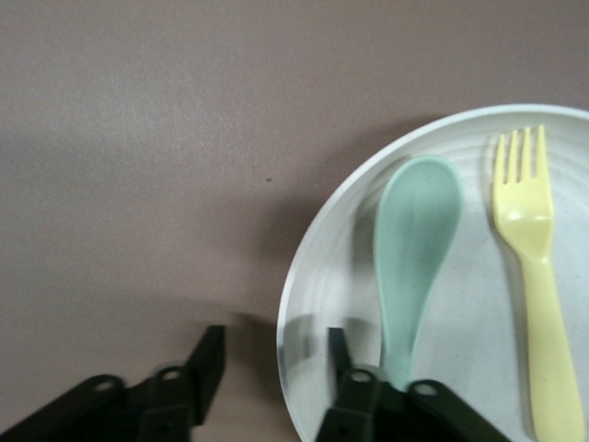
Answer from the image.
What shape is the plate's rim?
Round, partly out of view
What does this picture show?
A pale green spoon and a yellow fork rest on a white plate on a plain brownish surface, with two black gripper fingers at the bottom edge.
Find the distance between the spot at pixel x=75, y=353 and the spoon @ x=413, y=230.
17.2 cm
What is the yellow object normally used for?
Picking up food to eat
